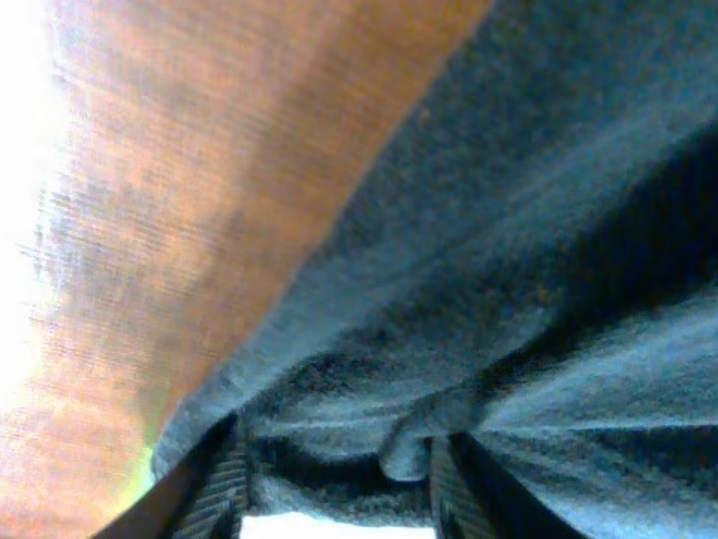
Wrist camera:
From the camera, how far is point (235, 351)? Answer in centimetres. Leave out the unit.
8.3

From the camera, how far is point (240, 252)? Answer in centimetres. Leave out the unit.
6.8

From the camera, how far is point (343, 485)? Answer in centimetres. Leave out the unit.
10.9

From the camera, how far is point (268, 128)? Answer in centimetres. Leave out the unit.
5.5

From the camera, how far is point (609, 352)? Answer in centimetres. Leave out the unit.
7.4

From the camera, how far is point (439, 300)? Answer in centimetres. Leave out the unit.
7.1

